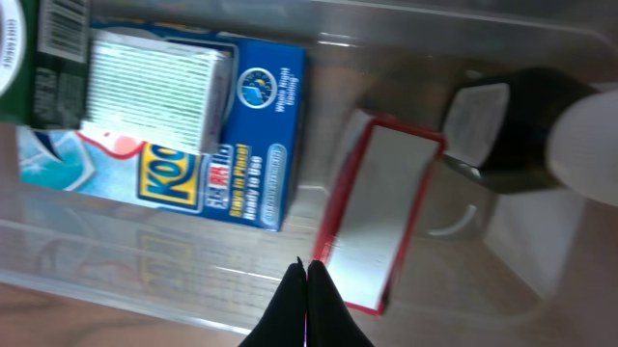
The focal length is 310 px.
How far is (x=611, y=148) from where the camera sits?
0.078 meters

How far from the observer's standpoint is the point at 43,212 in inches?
9.28

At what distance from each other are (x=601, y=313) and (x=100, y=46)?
321 mm

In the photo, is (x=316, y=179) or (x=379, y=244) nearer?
(x=379, y=244)

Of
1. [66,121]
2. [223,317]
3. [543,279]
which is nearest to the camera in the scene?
[66,121]

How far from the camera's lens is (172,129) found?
147 millimetres

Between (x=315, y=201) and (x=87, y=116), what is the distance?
0.133 meters

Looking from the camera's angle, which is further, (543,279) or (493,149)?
(543,279)

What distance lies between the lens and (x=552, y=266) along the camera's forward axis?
7.61 inches

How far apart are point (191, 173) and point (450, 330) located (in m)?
0.198

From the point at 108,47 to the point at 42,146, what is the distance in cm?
9.4

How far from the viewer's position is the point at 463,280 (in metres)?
0.203

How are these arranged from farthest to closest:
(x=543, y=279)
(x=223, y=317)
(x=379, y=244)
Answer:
(x=223, y=317) → (x=543, y=279) → (x=379, y=244)

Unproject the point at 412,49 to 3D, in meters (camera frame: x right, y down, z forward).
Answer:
(0.061, -0.070, 0.179)

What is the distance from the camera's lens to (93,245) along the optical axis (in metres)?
0.236

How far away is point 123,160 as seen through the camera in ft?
0.603

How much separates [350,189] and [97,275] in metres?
0.232

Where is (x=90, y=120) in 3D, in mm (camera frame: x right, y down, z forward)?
(-105, -25, 151)

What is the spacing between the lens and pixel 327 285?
0.076 meters

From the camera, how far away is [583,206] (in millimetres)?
184

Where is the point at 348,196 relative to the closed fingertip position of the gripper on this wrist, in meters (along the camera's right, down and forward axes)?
(0.015, -0.026, 0.018)

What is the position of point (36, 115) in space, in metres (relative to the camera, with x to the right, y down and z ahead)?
(-0.114, -0.024, 0.131)

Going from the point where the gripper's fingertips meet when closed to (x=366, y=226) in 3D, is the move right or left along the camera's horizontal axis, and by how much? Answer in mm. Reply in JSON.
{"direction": "right", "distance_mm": 22}

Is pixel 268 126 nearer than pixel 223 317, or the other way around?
pixel 268 126

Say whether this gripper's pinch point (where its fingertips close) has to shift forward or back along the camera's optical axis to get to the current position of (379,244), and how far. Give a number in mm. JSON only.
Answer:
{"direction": "forward", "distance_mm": 19}

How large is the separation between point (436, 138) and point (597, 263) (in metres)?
0.169

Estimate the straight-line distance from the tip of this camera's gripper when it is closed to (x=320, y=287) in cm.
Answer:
2.2
